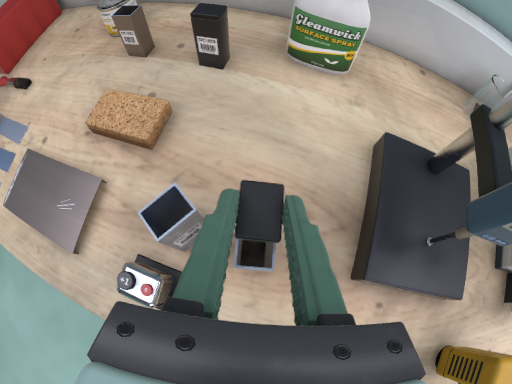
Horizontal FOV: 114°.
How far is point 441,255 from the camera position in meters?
0.236

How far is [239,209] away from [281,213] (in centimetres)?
2.7

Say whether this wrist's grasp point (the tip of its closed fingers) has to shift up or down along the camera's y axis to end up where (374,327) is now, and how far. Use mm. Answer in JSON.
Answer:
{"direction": "down", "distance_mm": 29}

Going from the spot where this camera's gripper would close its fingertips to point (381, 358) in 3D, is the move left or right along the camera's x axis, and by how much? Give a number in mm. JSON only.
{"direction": "right", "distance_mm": 27}

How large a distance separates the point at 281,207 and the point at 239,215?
2.8cm

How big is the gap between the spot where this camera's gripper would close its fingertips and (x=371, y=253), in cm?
14.3

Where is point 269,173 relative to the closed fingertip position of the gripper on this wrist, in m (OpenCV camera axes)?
(0.013, -0.029, 0.134)

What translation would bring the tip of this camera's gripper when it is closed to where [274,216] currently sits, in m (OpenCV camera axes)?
(0.009, 0.008, -0.003)

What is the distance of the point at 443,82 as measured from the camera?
37.9 cm

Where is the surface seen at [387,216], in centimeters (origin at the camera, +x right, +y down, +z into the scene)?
(14.0, 2.6, 24.9)

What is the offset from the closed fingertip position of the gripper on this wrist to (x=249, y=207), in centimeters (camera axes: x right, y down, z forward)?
(-0.8, 0.2, -0.2)

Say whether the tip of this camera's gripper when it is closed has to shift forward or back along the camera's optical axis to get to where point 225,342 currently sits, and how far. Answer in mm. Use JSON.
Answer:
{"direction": "back", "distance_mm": 116}

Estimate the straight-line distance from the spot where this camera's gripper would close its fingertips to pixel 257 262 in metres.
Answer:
0.122

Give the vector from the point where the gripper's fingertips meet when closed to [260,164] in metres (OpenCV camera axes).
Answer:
(0.002, -0.040, 0.137)

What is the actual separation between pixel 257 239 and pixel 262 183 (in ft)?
0.124

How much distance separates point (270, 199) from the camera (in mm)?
169

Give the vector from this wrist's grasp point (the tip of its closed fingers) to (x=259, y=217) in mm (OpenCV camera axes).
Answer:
(-1, 9, -4)

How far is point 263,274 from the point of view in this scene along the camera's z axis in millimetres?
265

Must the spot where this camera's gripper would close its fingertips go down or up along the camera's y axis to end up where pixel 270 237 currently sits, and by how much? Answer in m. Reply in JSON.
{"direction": "down", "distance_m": 0.021}

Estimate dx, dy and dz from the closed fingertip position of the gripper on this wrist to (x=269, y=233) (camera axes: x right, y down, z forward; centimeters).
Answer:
(0.5, 1.9, -0.7)
